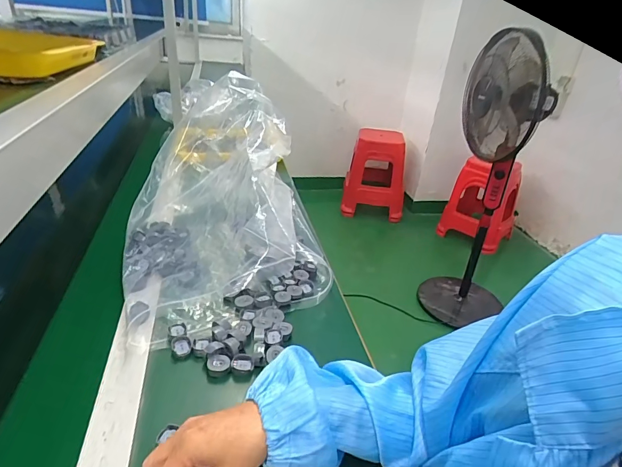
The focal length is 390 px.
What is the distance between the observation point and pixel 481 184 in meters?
2.199

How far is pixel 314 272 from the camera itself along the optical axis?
69.0cm

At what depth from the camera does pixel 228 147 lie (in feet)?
2.767

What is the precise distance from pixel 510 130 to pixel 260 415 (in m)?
1.380

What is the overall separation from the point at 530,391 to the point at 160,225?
0.678 metres

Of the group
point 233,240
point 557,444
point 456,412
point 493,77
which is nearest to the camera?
point 557,444

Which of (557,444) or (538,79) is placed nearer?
(557,444)

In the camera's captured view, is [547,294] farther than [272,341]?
No

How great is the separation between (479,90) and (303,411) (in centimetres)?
133.6

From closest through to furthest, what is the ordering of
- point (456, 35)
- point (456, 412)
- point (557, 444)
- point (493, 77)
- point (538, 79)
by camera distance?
point (557, 444) < point (456, 412) < point (538, 79) < point (493, 77) < point (456, 35)

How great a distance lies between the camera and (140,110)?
7.635ft

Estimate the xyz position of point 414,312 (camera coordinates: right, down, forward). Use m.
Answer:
(0.456, 0.348, 1.719)

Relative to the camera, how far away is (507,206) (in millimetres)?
2142

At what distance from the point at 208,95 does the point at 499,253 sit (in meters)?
1.791

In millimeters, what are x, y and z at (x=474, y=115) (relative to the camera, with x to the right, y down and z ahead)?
(577, -415, 1381)

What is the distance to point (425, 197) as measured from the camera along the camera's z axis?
250.2 centimetres

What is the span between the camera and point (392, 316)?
65.06 inches

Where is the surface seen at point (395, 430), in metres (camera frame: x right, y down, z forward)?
(0.085, 0.198, 0.392)

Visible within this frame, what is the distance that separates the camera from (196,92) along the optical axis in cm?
143.1

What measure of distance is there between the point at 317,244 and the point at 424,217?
192.3 cm

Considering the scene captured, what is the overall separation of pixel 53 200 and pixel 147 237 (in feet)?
2.892

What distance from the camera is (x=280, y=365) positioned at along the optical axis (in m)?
0.388
